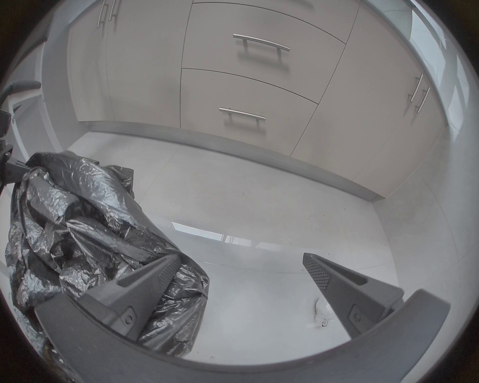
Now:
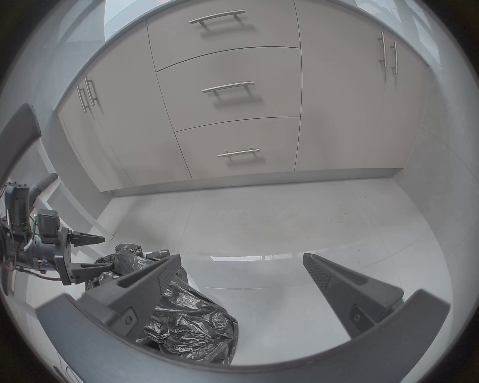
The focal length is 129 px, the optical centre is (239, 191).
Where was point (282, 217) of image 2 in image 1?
[264, 198]
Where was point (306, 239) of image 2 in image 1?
[282, 227]
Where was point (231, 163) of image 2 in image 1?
[230, 124]
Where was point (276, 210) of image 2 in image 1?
[259, 189]
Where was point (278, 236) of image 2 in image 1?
[255, 215]
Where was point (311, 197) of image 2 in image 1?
[296, 189]
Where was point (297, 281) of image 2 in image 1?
[263, 268]
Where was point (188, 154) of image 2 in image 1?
[186, 97]
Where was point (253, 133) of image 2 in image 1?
[265, 99]
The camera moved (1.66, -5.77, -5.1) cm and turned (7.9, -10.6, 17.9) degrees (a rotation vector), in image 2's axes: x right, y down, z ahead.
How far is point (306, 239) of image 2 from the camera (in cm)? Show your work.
Match in image 1: (282, 227)
Lens distortion: too large to triangulate
Depth ~ 40.6 cm
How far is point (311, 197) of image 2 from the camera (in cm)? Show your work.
Match in image 1: (296, 189)
Lens distortion: too large to triangulate
Depth ~ 54.4 cm
